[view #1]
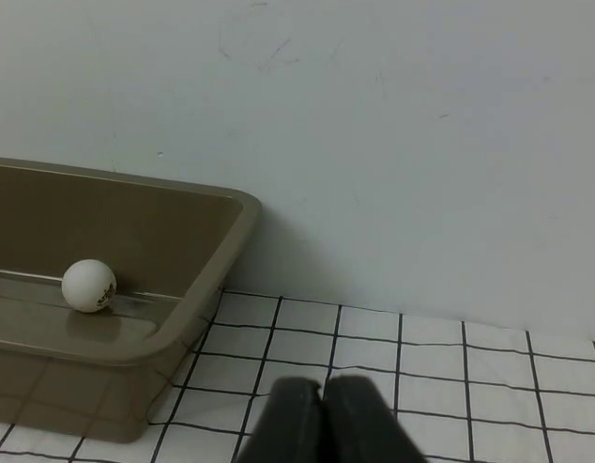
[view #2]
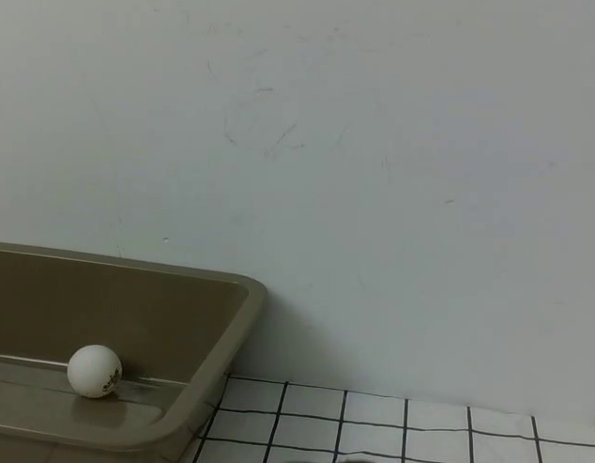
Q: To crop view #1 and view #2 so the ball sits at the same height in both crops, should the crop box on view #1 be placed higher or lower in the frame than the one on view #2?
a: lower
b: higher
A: b
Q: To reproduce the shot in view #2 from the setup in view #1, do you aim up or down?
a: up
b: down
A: a
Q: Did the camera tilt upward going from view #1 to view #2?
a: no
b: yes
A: b
